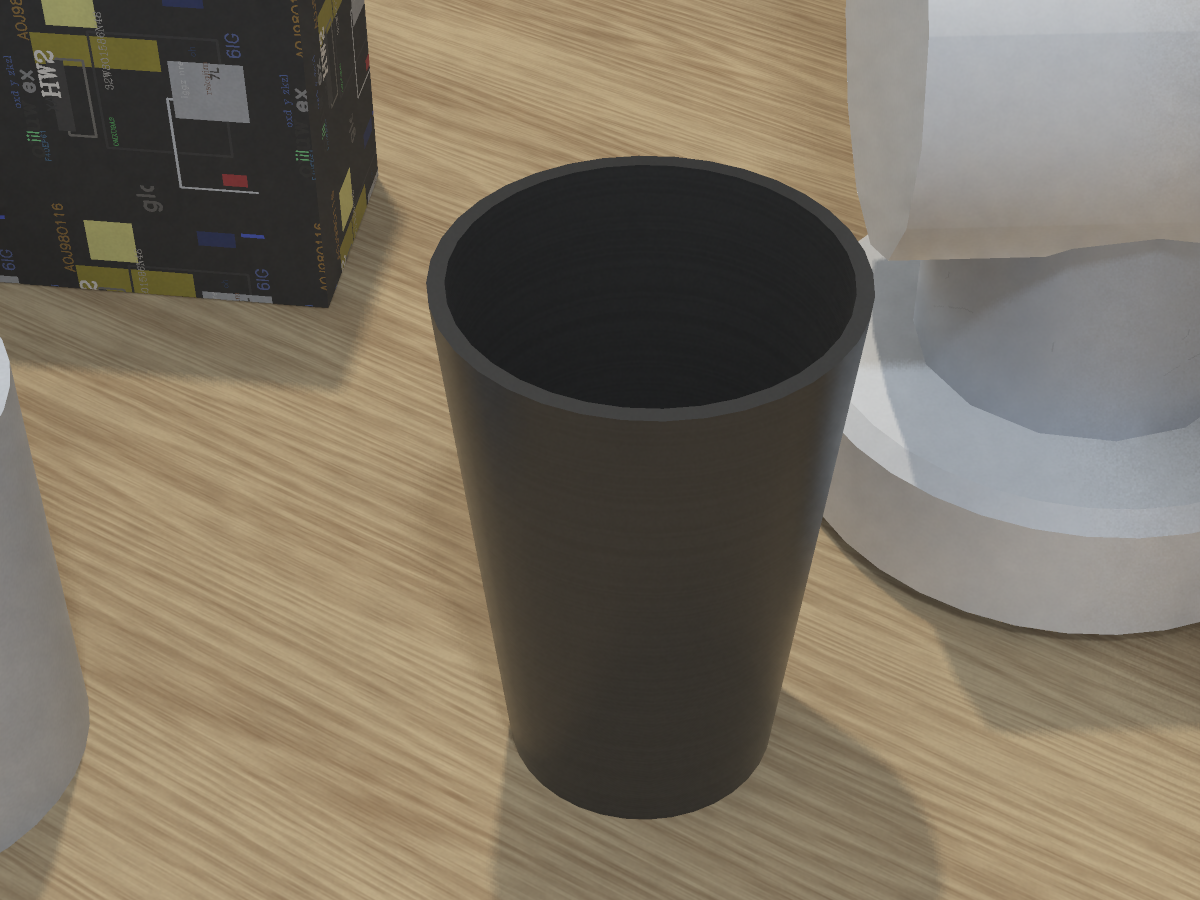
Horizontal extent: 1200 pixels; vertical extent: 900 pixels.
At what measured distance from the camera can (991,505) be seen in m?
0.413

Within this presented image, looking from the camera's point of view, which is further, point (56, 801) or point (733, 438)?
point (56, 801)

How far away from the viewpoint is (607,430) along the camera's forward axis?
31.8 cm

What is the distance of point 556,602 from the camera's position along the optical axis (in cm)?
35.3

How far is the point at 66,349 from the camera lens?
50.3 centimetres

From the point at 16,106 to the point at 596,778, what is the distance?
22.0 cm

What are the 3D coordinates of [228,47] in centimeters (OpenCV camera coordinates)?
(-8.4, -9.1, 46.9)

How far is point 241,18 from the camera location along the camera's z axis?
464mm

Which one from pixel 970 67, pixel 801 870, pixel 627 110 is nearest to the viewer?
pixel 970 67

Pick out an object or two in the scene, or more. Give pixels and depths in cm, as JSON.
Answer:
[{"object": "cup", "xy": [646, 506], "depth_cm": 33.0}]

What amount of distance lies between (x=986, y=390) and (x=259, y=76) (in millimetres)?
179

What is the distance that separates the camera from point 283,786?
15.74 inches

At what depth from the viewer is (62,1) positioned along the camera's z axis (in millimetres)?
467

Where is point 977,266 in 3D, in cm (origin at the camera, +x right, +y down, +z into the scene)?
(7.5, -3.6, 41.4)

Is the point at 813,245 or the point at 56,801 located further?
the point at 56,801

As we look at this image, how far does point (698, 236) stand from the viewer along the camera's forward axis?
0.376 m

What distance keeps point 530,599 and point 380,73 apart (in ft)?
0.928

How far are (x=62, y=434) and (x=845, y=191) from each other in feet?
0.703
